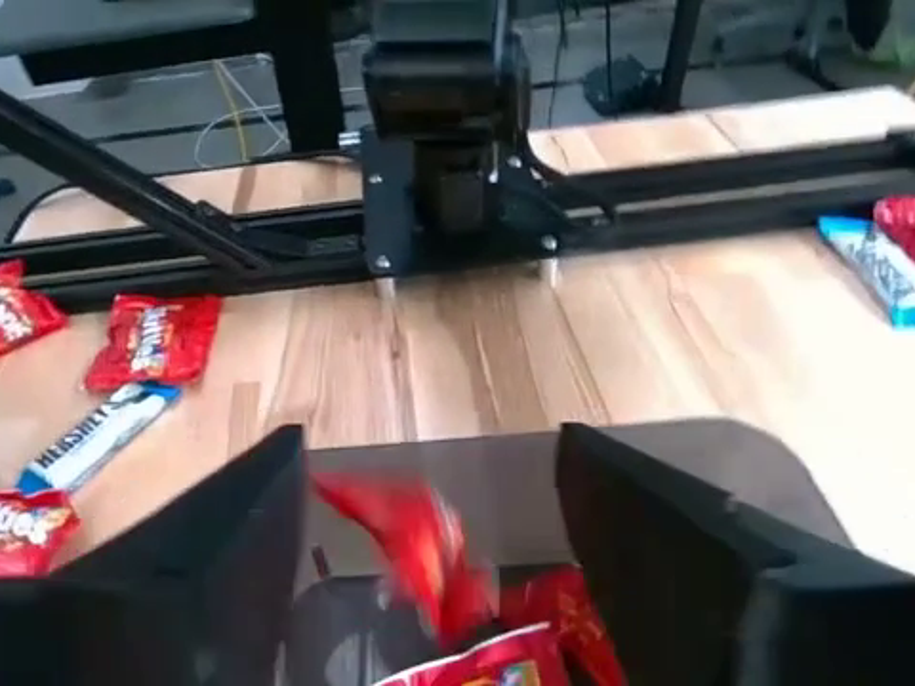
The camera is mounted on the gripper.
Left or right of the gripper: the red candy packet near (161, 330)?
Left
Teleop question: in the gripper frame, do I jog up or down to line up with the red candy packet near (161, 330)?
Down
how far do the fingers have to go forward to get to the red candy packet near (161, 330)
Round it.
27cm
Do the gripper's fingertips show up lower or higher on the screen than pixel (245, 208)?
Lower
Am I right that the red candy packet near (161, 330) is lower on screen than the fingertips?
No
